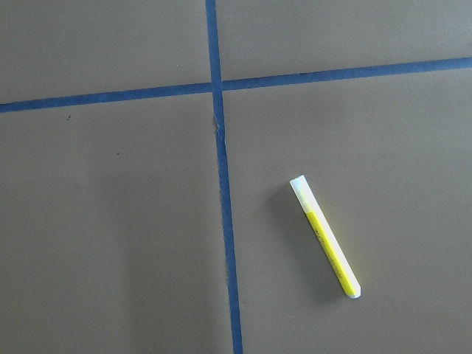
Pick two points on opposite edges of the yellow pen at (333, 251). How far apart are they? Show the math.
True size ≈ 13.3 cm
Edges: (296, 177), (356, 297)
Apparent size = sqrt((356 - 296)^2 + (297 - 177)^2) = 134 px
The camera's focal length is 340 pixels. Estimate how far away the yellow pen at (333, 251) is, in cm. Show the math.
Depth = focal length * true size / apparent size = 340 * 13.3 / 134 = 33.7 cm
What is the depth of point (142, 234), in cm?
36.0
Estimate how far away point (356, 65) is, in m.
0.343
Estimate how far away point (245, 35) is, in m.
0.347
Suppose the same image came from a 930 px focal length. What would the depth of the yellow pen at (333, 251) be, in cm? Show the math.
Depth = focal length * true size / apparent size = 930 * 13.3 / 134 = 92.3 cm
